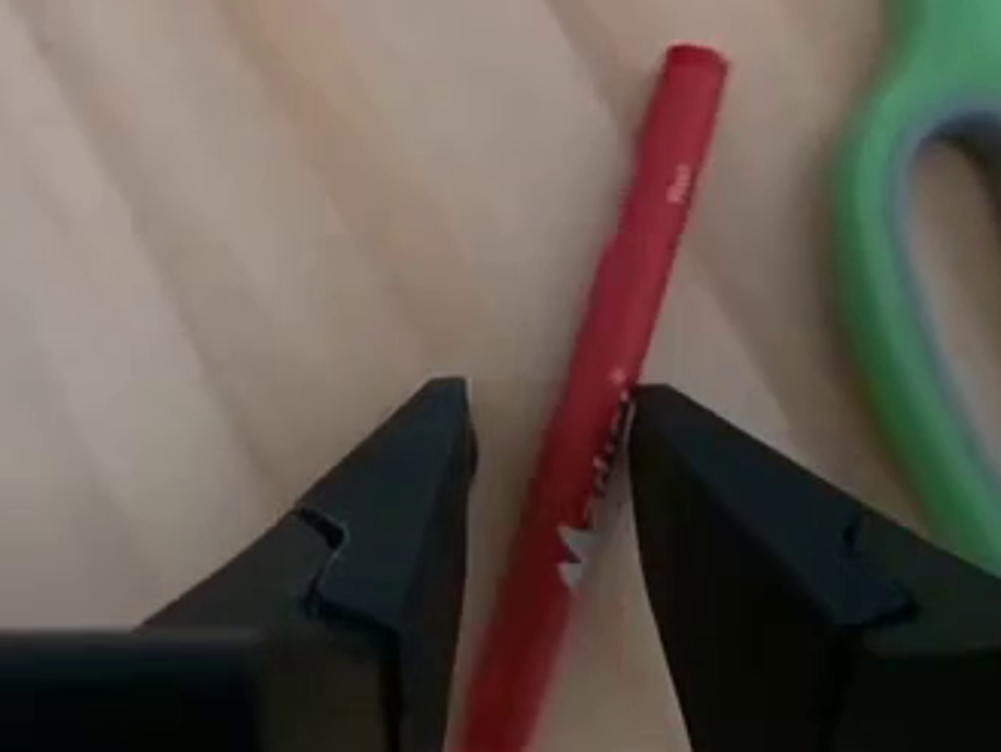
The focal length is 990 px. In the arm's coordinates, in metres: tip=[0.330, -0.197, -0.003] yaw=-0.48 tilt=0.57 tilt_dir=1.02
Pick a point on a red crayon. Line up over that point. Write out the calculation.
Red crayon: at (622, 357)
Spot straight below the gripper: (559, 423)
Error right in the image: about 0.007 m
Error up in the image: about 0.007 m
Image right, in the arm's axes = (cos(yaw), sin(yaw)) = (cos(-0.48), sin(-0.48)) = (0.887, -0.462)
Image up, in the arm's axes = (-sin(yaw), cos(yaw)) = (0.462, 0.887)
Move = error right * image right + error up * image up = 0.007 * (0.887, -0.462) + 0.007 * (0.462, 0.887) = (0.009, 0.003) m
Target = tip + move = (0.330, -0.197) + (0.009, 0.003) = (0.339, -0.194) m
Length of the move = sqrt(0.009^2 + 0.003^2) = 0.009 m
Already lined up (within 0.02 m)? 0.009 < 0.02, so yes
